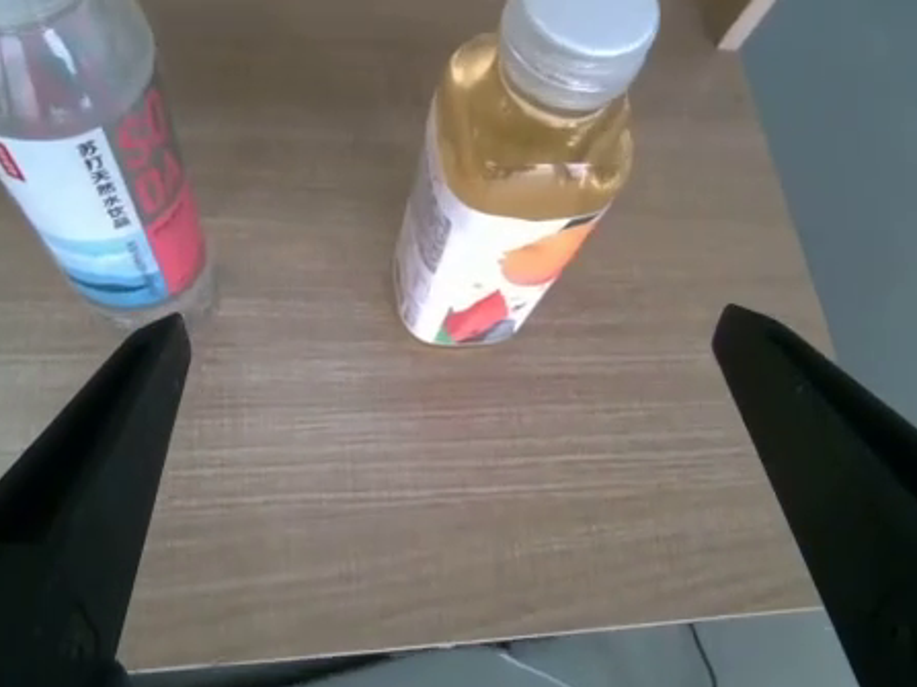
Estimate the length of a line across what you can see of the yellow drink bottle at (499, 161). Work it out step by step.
Real span ≈ 6.3 cm
Opposite edges: (425, 144), (618, 190)
Span in pixels = √((618 − 425)² + (190 − 144)²) = 198 px
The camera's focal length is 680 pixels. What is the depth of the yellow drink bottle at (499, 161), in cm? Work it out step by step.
Depth = focal length × real span ÷ span in pixels = 680 × 6.3 ÷ 198 = 21.6 cm
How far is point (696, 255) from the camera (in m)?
0.370
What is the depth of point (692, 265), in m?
0.368
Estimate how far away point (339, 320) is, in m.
0.328
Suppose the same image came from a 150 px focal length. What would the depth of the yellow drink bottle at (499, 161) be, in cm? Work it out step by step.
Depth = focal length × real span ÷ span in pixels = 150 × 6.3 ÷ 198 = 4.8 cm
